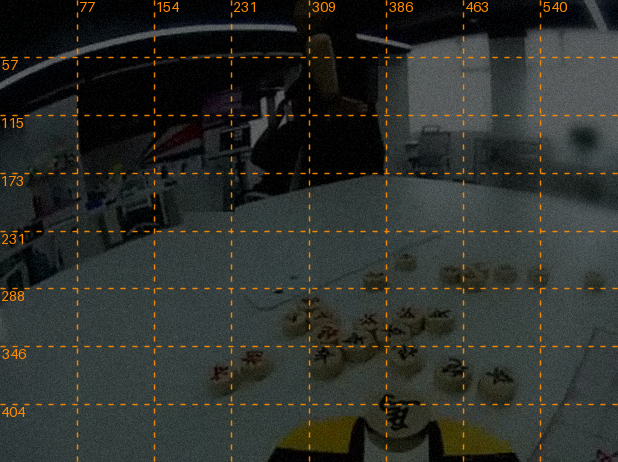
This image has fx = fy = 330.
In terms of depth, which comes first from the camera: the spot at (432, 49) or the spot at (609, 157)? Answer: The spot at (609, 157).
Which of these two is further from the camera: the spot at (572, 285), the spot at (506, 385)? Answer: The spot at (572, 285).
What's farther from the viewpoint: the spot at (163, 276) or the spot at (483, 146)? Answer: The spot at (483, 146).
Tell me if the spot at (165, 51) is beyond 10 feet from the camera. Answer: Yes.
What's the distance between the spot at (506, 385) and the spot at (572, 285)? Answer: 0.6 feet.
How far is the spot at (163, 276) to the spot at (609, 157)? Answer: 10.0 feet.
